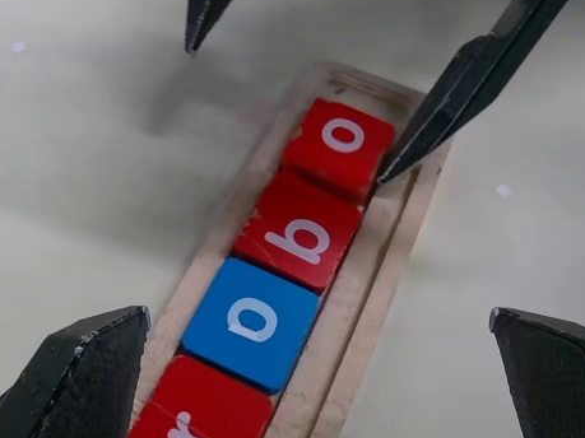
Hey, how wide's the red block located at column 298, row 229 in centimetres? Reply in plain English.
3.1 cm or so.
Hey, how wide's the tile located at column 251, row 324 in centimetres? Reply in plain English.
3.0 cm or so.
From the camera, how far is the red block located at column 298, row 229 in centimetres? Reply in plain English.
Close to 15.4 cm.
